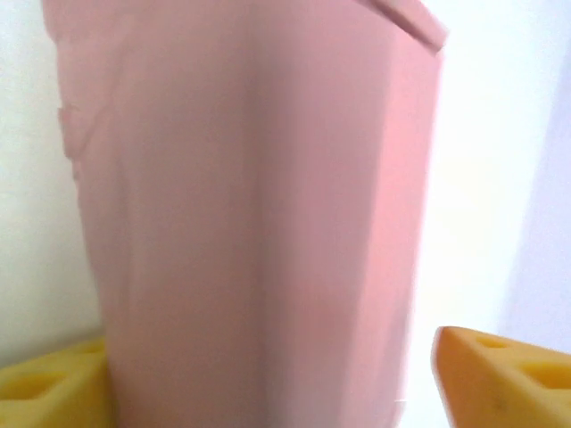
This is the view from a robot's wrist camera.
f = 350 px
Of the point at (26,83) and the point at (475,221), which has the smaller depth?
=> point at (26,83)
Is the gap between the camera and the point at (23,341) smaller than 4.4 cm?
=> no
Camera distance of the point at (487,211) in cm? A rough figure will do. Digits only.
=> 32
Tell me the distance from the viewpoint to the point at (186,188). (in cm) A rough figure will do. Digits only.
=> 7
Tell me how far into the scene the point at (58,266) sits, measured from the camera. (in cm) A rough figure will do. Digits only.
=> 8
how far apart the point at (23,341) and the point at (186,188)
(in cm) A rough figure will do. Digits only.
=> 6
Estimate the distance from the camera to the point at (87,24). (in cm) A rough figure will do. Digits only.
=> 7
